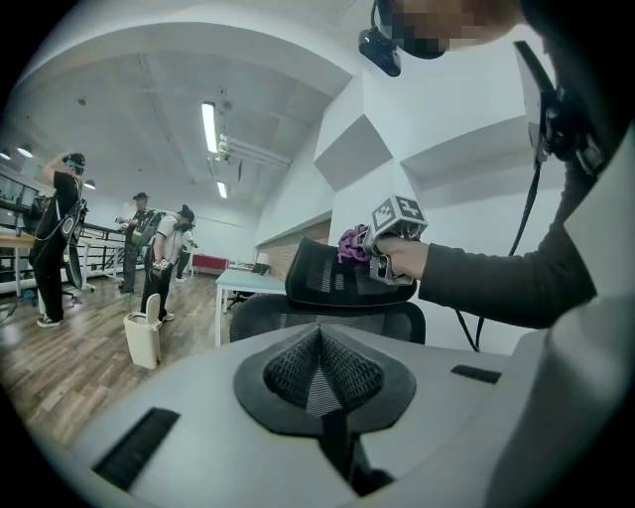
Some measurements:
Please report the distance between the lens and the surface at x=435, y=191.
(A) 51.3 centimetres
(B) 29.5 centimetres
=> A
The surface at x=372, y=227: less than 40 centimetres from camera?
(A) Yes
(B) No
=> A
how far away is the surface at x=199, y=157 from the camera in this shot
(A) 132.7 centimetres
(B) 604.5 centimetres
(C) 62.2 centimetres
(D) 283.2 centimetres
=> D
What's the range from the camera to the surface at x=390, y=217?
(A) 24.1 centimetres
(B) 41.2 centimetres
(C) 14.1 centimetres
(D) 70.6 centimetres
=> A
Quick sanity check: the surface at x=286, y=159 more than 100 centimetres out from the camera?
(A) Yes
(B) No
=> A
